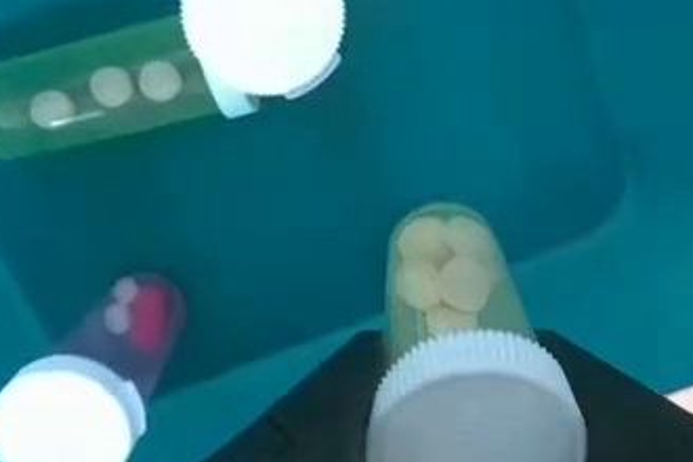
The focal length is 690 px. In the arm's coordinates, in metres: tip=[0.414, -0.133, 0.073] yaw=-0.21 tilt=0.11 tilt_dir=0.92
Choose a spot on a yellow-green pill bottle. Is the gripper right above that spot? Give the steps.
Yellow-green pill bottle: pixel (448, 311)
Where the gripper would land: (460, 355)
Gap right in the picture ≈ -0.004 m
Gap up in the picture ≈ 0.013 m
Picture right, in the arm's axes = (cos(yaw), sin(yaw)) = (cos(-0.21), sin(-0.21)) = (0.978, -0.208)
Picture up, in the arm's axes = (-sin(yaw), cos(yaw)) = (0.208, 0.978)
Move = gap right · picture right + gap up · picture up = -0.004 · (0.978, -0.208) + 0.013 · (0.208, 0.978) = (-0.001, 0.014) m
Target = tip + move = (0.414, -0.133) + (-0.001, 0.014) = (0.413, -0.119) m
Distance to move = √((-0.001)² + 0.014²) = 0.014 m
Lined up (within 0.02 m)? 0.014 < 0.02, so yes
